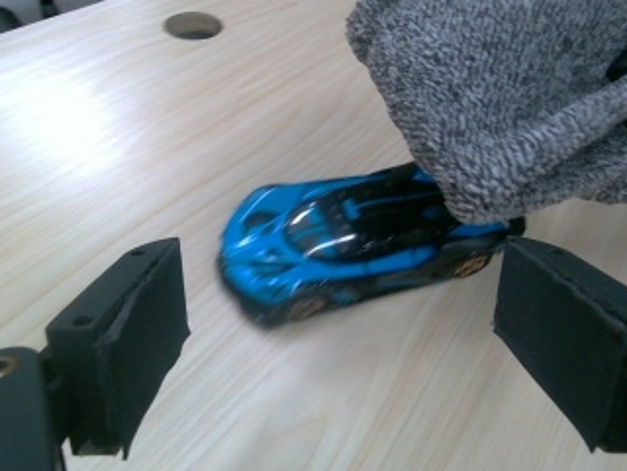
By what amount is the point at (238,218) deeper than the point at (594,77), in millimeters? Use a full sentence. In this image, the point at (238,218) is behind the point at (594,77) by roughly 53 mm.
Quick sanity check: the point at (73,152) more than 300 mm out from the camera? No.
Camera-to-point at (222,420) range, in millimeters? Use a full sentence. From where the picture was taken, the point at (222,420) is about 169 mm away.
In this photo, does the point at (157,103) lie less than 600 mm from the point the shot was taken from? Yes.
